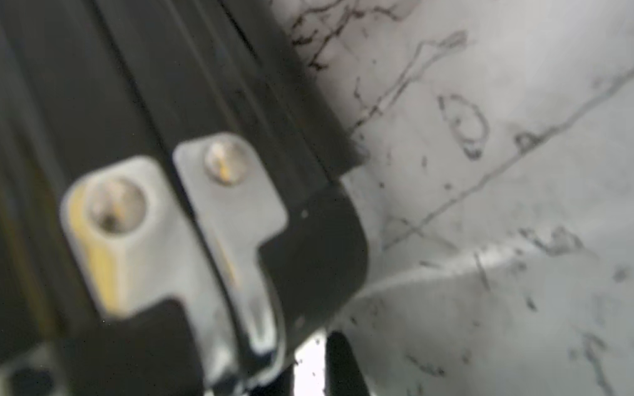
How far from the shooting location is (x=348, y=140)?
0.259 ft

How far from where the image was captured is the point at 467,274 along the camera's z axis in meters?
0.072

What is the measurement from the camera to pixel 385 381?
96 millimetres

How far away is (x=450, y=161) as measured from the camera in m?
0.067

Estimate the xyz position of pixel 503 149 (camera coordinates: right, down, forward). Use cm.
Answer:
(2.7, -0.7, 6.0)

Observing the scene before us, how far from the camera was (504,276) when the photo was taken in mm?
67

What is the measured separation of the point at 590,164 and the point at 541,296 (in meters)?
0.020

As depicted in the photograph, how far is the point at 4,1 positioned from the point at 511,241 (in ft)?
0.244

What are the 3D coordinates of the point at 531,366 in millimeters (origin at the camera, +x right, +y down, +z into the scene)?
(33, 23, 70)

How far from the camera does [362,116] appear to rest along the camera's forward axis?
0.247 feet

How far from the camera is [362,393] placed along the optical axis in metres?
0.081

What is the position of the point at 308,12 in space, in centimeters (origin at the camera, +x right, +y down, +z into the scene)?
(-0.2, -3.3, 7.6)

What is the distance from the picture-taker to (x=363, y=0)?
0.219 feet

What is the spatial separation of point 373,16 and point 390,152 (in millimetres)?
22

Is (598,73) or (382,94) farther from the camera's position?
(382,94)

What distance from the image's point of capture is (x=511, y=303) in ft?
0.225

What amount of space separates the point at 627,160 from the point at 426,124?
27 mm
